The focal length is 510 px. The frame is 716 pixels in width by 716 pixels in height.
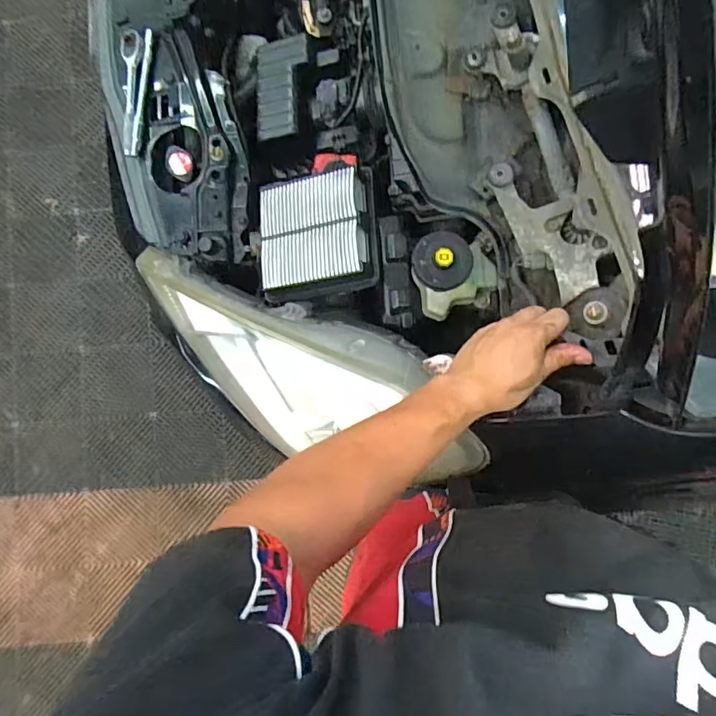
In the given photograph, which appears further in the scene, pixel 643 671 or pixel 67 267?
pixel 67 267

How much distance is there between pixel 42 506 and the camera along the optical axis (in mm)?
1445

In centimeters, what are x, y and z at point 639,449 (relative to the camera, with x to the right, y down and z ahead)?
(43.3, 14.1, 77.3)

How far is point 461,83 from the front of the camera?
0.614 meters

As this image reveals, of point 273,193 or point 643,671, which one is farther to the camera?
point 273,193

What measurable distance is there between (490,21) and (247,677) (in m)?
0.695

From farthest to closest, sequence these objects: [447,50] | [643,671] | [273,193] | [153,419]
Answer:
[153,419]
[273,193]
[447,50]
[643,671]

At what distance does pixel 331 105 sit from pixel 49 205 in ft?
4.043

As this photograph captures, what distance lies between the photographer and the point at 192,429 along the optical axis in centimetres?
146.8

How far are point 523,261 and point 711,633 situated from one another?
0.447m

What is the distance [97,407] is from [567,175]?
4.638 ft

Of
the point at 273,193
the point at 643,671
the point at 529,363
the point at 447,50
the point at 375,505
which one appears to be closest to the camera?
the point at 643,671

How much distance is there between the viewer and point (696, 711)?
0.768 ft

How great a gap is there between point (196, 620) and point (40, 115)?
181.7cm

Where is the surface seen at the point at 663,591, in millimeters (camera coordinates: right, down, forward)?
(168, 128, 277)

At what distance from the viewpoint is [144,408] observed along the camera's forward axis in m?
1.474

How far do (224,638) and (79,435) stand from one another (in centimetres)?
145.6

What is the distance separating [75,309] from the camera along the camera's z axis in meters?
1.517

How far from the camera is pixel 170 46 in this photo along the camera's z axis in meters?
0.827

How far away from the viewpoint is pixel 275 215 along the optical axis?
0.701m

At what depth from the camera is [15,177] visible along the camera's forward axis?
1568 millimetres

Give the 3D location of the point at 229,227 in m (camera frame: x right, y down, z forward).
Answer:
(-0.194, -0.198, 0.771)

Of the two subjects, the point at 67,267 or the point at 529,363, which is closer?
the point at 529,363
